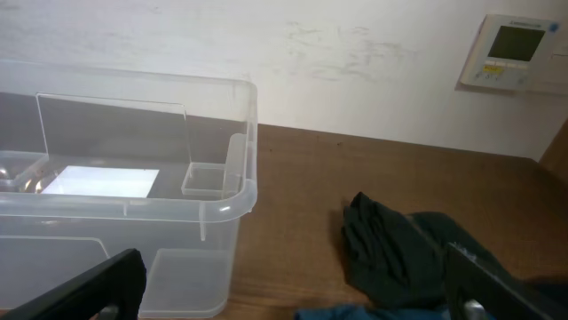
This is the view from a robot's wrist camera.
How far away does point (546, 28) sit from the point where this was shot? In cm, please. 52.2 centimeters.
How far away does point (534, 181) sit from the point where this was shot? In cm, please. 55.3 centimeters.
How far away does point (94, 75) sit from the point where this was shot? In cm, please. 36.9 centimeters.
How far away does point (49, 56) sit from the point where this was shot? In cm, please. 58.4 centimeters.
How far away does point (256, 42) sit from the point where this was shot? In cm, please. 55.8 centimeters.
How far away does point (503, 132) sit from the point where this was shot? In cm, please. 62.6 centimeters.
